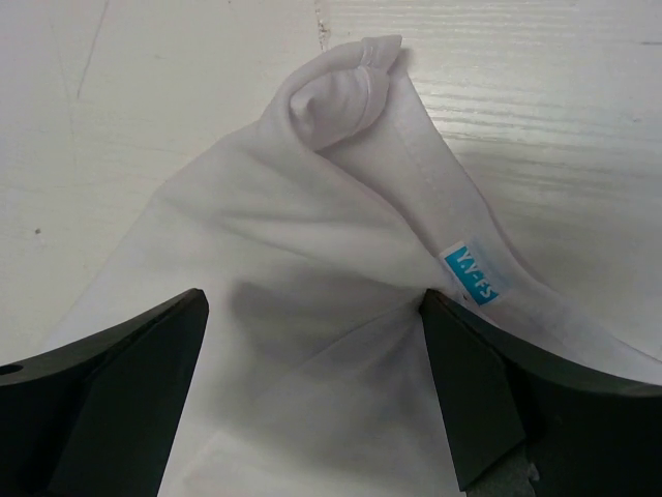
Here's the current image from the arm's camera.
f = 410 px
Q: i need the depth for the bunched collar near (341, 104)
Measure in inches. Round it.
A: Somewhere near 5 inches.
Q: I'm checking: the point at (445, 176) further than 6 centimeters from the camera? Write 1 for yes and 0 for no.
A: 1
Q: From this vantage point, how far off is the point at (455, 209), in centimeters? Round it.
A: It's about 14 centimeters away.
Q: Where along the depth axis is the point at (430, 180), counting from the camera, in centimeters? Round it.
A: Around 14 centimeters.
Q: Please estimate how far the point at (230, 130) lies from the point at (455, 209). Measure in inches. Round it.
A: approx 4 inches
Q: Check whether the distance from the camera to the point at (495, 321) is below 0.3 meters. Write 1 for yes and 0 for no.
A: 1
